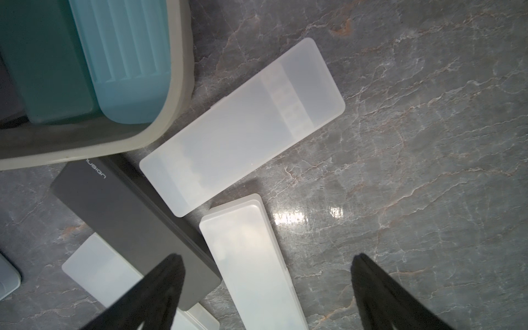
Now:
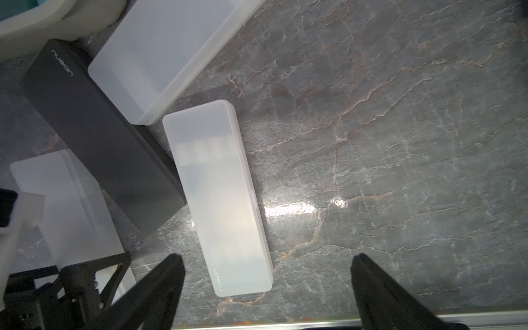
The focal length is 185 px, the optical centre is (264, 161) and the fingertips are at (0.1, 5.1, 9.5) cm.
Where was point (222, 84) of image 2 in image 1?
[278, 174]
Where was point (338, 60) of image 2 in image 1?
[388, 162]
